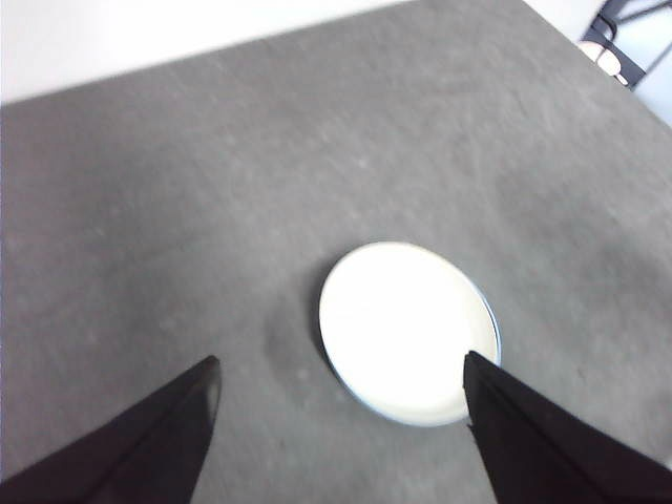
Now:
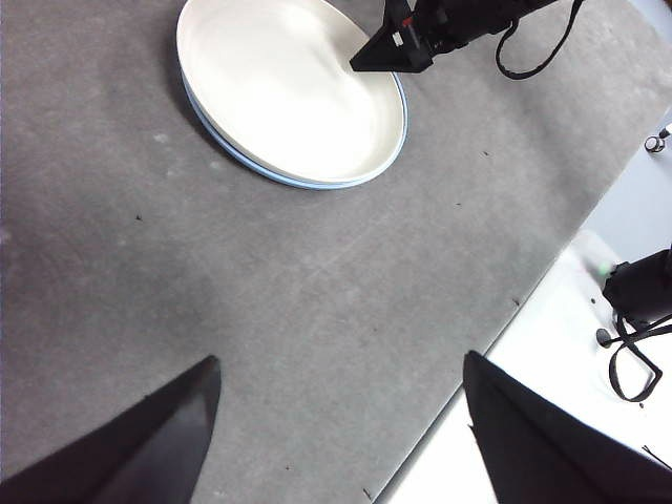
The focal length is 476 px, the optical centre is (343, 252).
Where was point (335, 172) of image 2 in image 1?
[435, 402]
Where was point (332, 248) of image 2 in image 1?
[429, 475]
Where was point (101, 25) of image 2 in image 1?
[268, 286]
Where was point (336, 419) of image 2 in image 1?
out of view
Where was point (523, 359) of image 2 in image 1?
out of view
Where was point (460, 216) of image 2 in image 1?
hidden
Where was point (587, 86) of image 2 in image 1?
out of view
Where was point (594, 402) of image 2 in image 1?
out of view
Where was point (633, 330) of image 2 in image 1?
out of view
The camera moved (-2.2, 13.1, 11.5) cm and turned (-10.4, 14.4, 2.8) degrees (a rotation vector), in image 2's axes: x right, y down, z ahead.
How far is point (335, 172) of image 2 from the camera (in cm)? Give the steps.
In image 1: (435, 402)
Lens distortion: small
Without the rotation = (435, 402) rotated by (10.4, -14.4, -2.8) degrees = (318, 308)
Disparity in y = 308 - 172 = 136 px
Pixels from centre = 308 - 252 = 56 px
Depth = (focal length · move down - pixels from centre · move ahead) / disparity = (476 · 13.1 - 56 · 11.5) / 136 = (6235.6 - 644) / 136 = 5591.6 / 136 = 41.1 cm
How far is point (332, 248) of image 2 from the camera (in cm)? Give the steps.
In image 1: (429, 475)
Lens distortion: small
Without the rotation = (429, 475) rotated by (10.4, -14.4, -2.8) degrees = (314, 373)
Disparity in y = 373 - 248 = 125 px
Pixels from centre = 373 - 252 = 121 px
Depth = (focal length · move down - pixels from centre · move ahead) / disparity = (476 · 13.1 - 121 · 11.5) / 125 = (6235.6 - 1391.5) / 125 = 4844.1 / 125 = 38.8 cm
